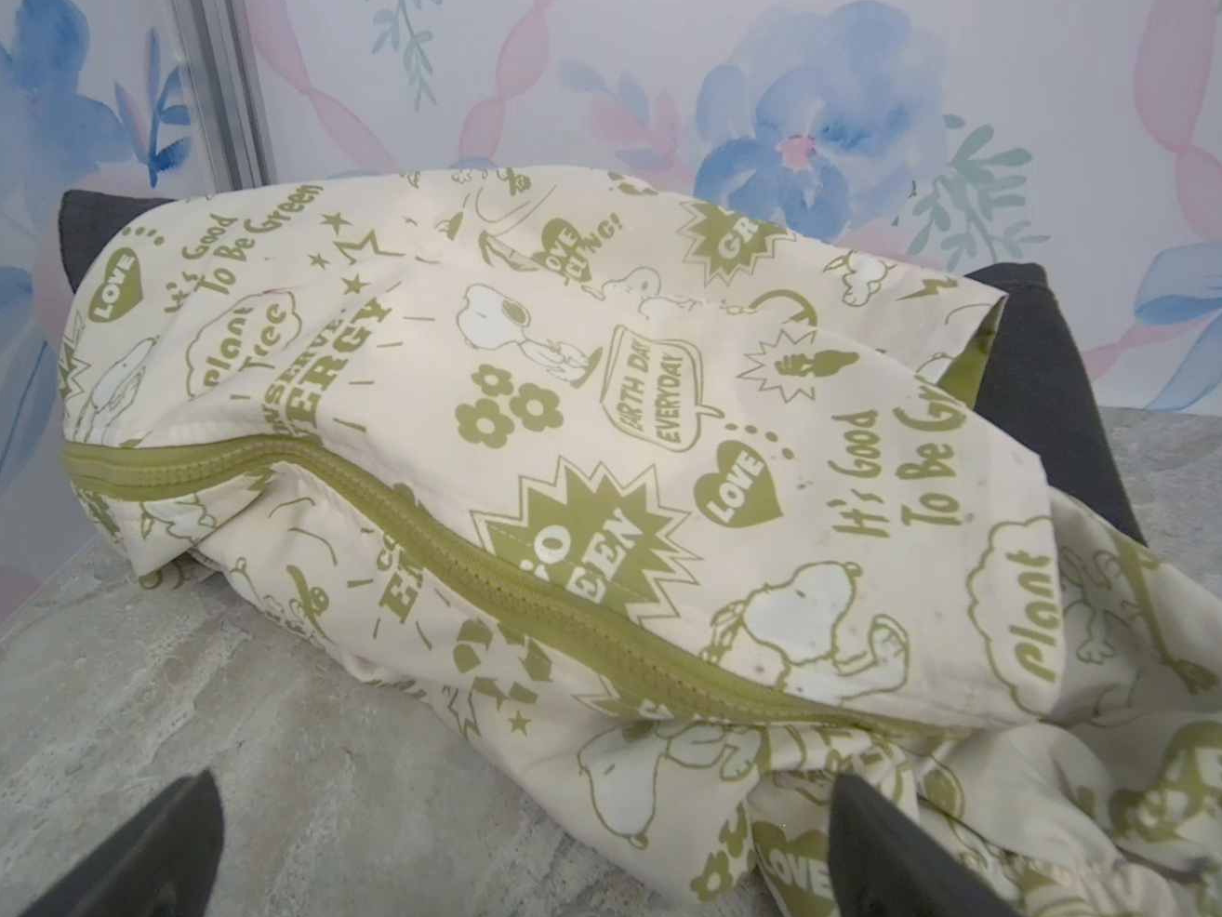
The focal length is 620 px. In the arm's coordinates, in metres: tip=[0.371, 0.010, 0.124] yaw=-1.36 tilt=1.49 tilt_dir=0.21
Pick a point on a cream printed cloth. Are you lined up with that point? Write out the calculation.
Cream printed cloth: at (605, 418)
Spot straight below the gripper: below the image
Offset right in the image: about 0.030 m
Offset up in the image: about 0.118 m
Image right, in the arm's axes = (cos(yaw), sin(yaw)) = (cos(-1.36), sin(-1.36)) = (0.209, -0.978)
Image up, in the arm's axes = (-sin(yaw), cos(yaw)) = (0.978, 0.209)
Move = offset right * image right + offset up * image up = 0.030 * (0.209, -0.978) + 0.118 * (0.978, 0.209) = (0.122, -0.005) m
Goal = tip + move = (0.371, 0.010) + (0.122, -0.005) = (0.493, 0.005) m
Distance to move = sqrt(0.122^2 + (-0.005)^2) = 0.122 m
Lined up (within 0.02 m)? 0.122 >= 0.02, so no
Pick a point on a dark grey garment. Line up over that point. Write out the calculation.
Dark grey garment: at (1033, 380)
Spot straight below the gripper: below the image
Offset right in the image: about 0.213 m
Offset up in the image: about 0.172 m
Image right, in the arm's axes = (cos(yaw), sin(yaw)) = (cos(-1.36), sin(-1.36)) = (0.209, -0.978)
Image up, in the arm's axes = (-sin(yaw), cos(yaw)) = (0.978, 0.209)
Move = offset right * image right + offset up * image up = 0.213 * (0.209, -0.978) + 0.172 * (0.978, 0.209) = (0.213, -0.172) m
Goal = tip + move = (0.371, 0.010) + (0.213, -0.172) = (0.584, -0.162) m
Distance to move = sqrt(0.213^2 + (-0.172)^2) = 0.274 m
Lined up before moving (within 0.02 m)? 0.274 >= 0.02, so no
